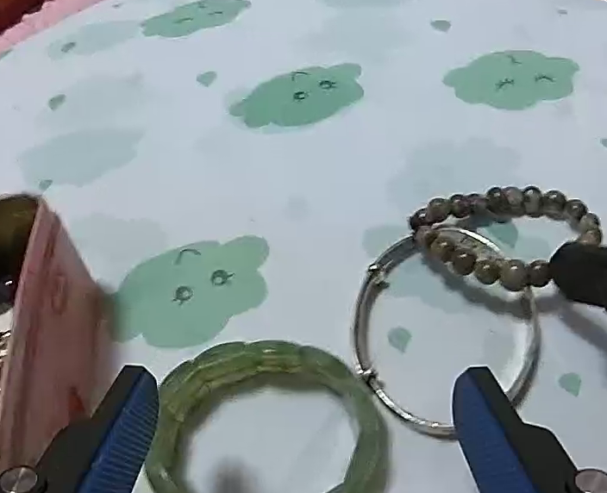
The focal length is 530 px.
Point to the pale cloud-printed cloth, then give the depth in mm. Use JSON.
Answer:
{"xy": [384, 91], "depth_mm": 245}

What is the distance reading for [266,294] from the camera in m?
0.183

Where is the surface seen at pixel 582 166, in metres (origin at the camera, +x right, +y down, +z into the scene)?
(0.118, -0.033, 0.200)

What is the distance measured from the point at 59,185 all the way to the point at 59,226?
0.079m

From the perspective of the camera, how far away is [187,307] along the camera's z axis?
0.600ft

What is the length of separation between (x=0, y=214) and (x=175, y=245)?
69 millimetres

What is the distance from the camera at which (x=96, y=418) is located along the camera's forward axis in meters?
0.094

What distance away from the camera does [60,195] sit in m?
0.228

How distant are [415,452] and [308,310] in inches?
2.36

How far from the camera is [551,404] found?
14.2 centimetres

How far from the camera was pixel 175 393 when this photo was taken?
15.1 cm

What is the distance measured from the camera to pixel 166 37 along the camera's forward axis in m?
0.305

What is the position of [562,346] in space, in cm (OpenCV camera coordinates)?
(8.3, 3.2, 15.4)

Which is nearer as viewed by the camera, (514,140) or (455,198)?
(455,198)

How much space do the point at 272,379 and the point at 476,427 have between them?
0.074 metres

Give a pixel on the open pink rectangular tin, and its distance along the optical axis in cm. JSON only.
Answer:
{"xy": [40, 324], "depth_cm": 13.8}

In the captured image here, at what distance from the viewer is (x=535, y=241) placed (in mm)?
181

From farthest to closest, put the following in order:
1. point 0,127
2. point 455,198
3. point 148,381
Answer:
point 0,127 > point 455,198 > point 148,381

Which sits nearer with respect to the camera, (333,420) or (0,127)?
(333,420)

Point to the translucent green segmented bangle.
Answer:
[268,445]
